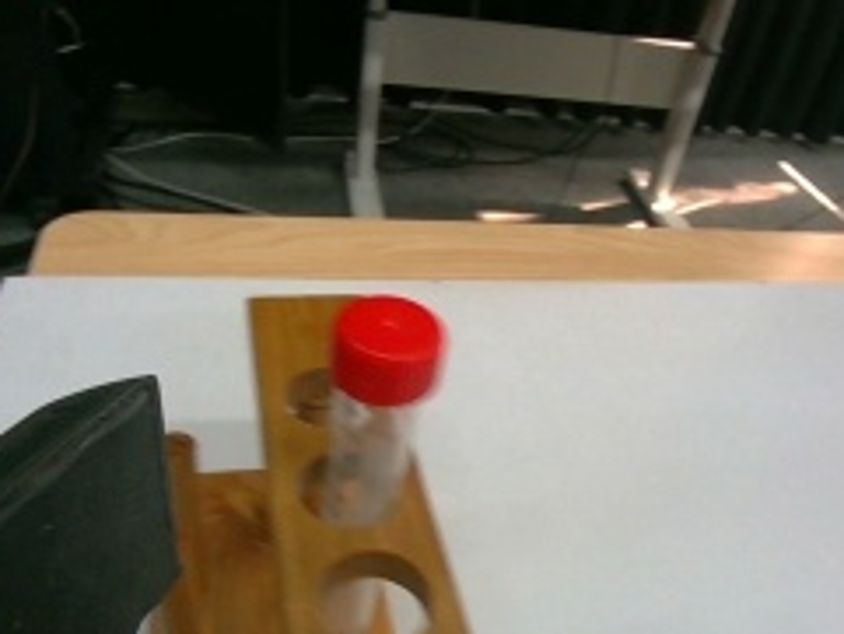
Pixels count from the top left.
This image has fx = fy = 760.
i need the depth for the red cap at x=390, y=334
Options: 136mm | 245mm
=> 136mm
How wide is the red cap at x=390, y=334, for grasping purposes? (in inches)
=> 0.7in.
